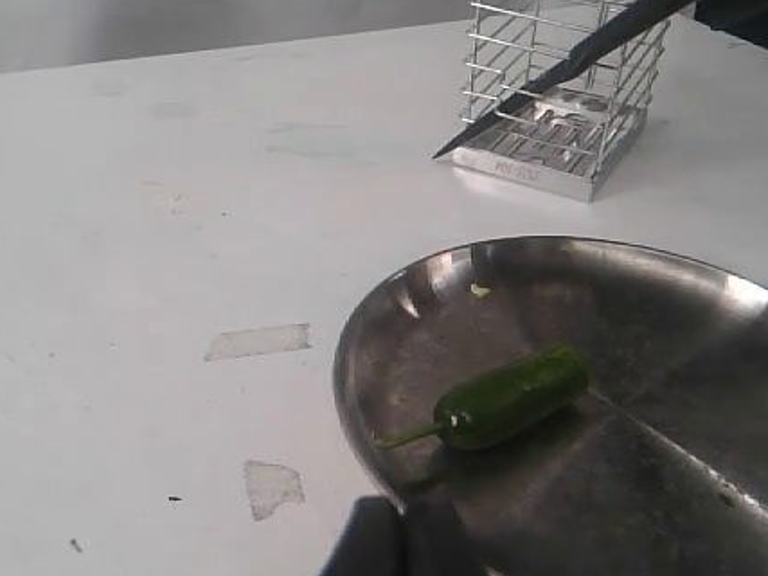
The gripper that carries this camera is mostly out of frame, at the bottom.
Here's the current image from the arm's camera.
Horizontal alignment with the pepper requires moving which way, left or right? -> right
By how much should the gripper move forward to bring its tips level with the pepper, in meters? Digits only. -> 0.223
